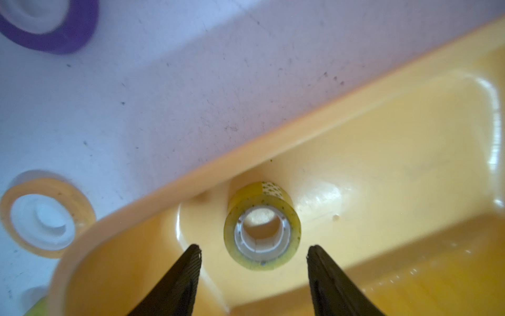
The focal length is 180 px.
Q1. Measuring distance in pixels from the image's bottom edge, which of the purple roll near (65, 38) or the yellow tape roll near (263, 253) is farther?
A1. The purple roll

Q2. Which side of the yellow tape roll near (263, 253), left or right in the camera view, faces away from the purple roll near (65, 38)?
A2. Right

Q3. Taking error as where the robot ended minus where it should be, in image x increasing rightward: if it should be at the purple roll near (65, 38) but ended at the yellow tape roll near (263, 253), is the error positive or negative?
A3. Positive

